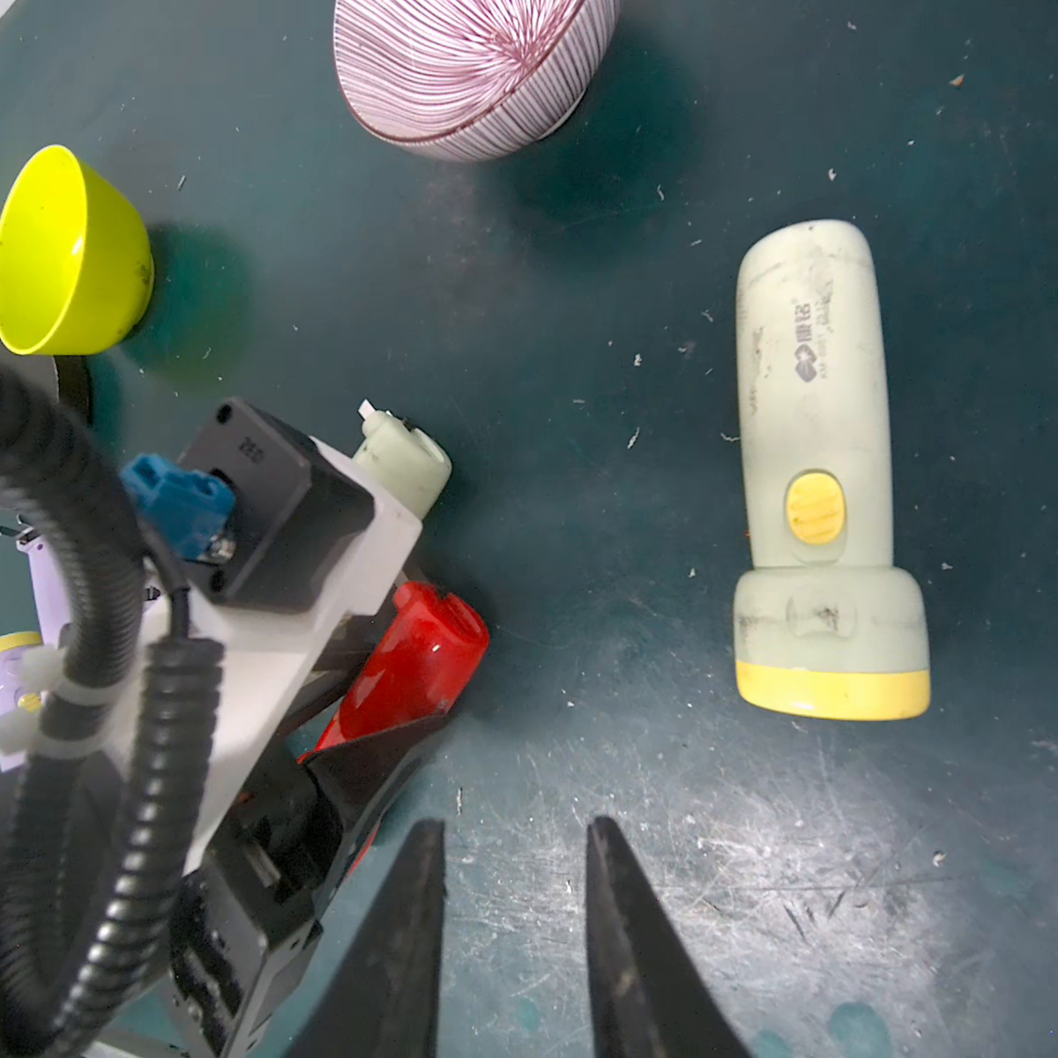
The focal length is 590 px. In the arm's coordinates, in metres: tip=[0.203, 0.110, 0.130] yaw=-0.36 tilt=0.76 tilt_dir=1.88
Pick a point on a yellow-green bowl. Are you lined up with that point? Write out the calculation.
Yellow-green bowl: pixel (92, 273)
Going straight down, the gripper lands at: (688, 715)
Error right in the picture ≈ -0.306 m
Error up in the picture ≈ 0.198 m
Picture right, in the arm's axes = (cos(yaw), sin(yaw)) = (cos(-0.36), sin(-0.36)) = (0.936, -0.352)
Picture up, in the arm's axes = (-sin(yaw), cos(yaw)) = (0.352, 0.936)
Move = error right * picture right + error up * picture up = -0.306 * (0.936, -0.352) + 0.198 * (0.352, 0.936) = (-0.217, 0.293) m
Target = tip + move = (0.203, 0.110) + (-0.217, 0.293) = (-0.014, 0.403) m
Distance to move = sqrt((-0.217)^2 + 0.293^2) = 0.365 m
Lined up (within 0.02 m)? 0.365 >= 0.02, so no
